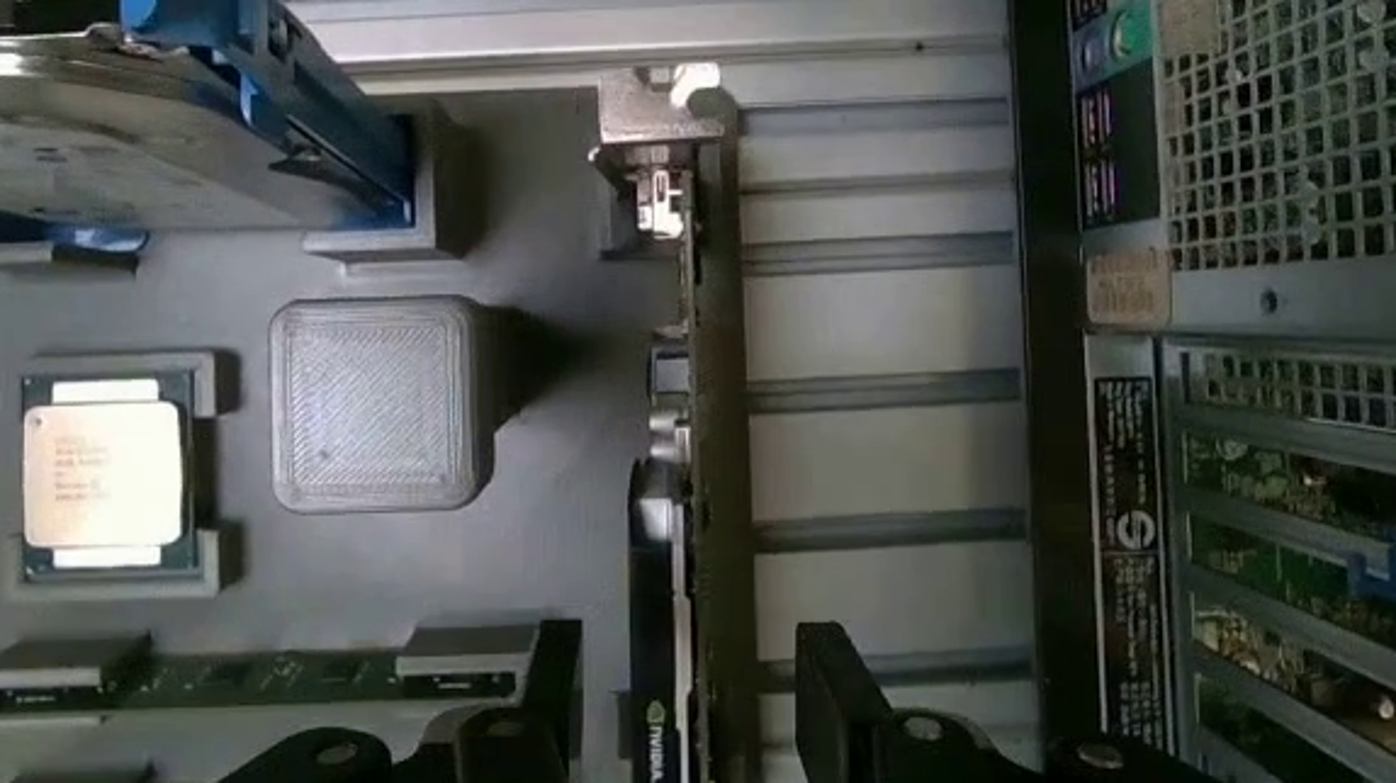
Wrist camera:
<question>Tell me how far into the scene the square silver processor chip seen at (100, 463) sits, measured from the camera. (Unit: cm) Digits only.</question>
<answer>25.2</answer>
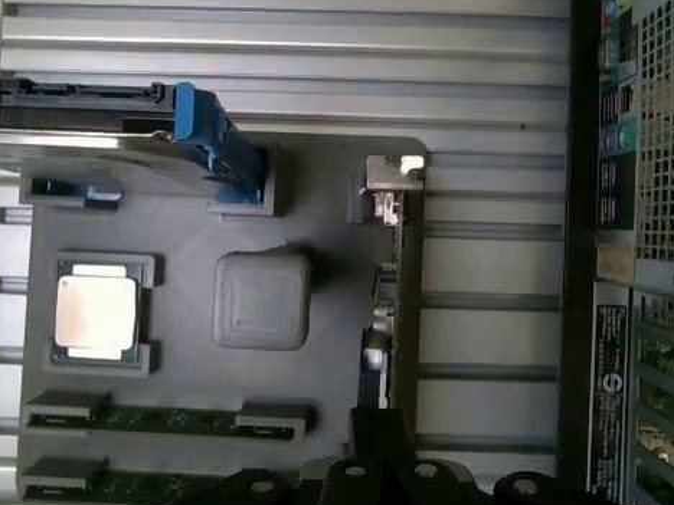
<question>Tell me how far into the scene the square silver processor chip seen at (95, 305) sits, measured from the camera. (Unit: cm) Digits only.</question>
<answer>29.9</answer>
